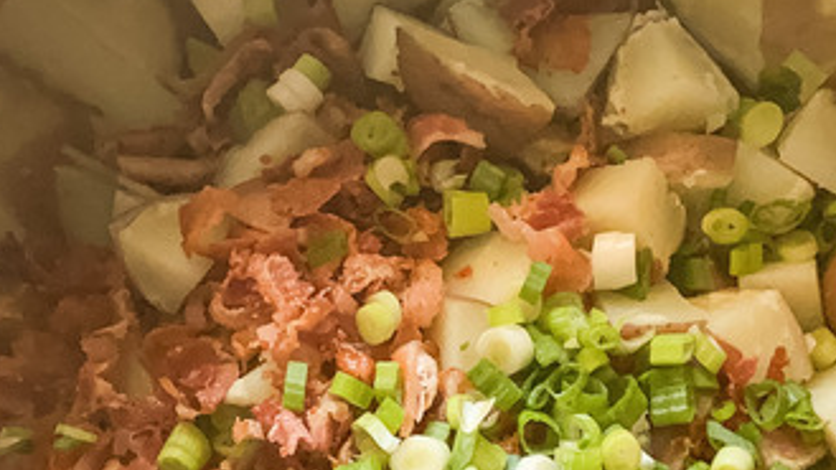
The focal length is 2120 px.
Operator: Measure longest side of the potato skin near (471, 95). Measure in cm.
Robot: close to 3.0 cm
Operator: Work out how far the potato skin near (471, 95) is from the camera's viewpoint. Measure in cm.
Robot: I'd estimate 39.6 cm.
